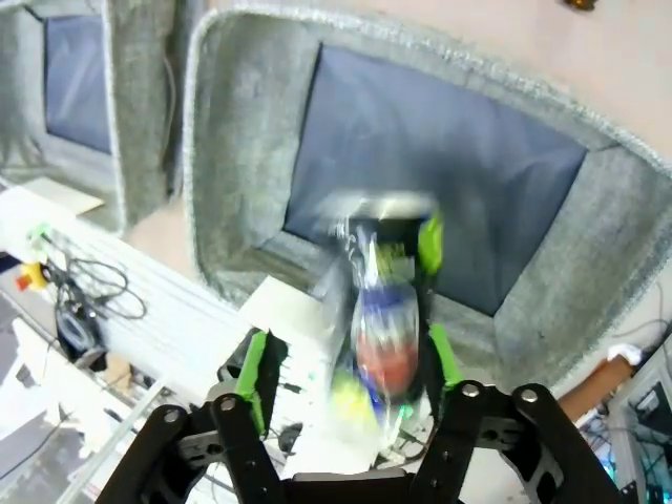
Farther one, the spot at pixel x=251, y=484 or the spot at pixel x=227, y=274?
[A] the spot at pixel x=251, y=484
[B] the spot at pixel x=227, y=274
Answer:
B
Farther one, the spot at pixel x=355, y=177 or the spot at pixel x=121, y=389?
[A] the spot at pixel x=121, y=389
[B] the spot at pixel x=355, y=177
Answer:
A
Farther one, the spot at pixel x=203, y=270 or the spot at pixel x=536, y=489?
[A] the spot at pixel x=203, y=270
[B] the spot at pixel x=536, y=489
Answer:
A
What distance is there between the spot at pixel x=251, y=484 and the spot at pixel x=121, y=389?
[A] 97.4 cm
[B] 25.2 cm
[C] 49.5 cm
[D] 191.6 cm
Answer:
A
